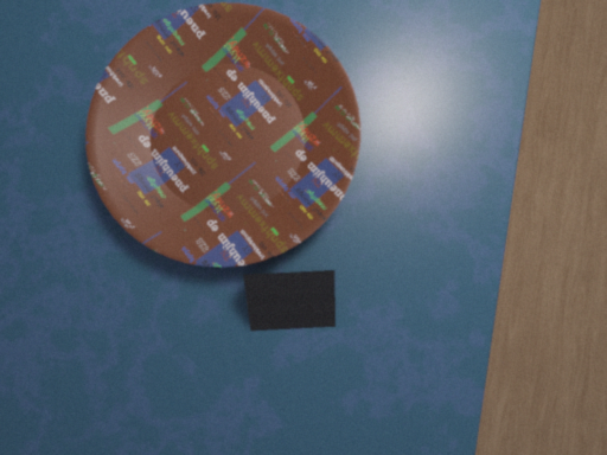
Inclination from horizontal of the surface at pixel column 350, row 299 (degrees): 0
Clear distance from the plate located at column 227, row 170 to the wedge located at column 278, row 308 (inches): 0.3
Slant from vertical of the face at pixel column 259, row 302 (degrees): 55
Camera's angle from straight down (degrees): 7
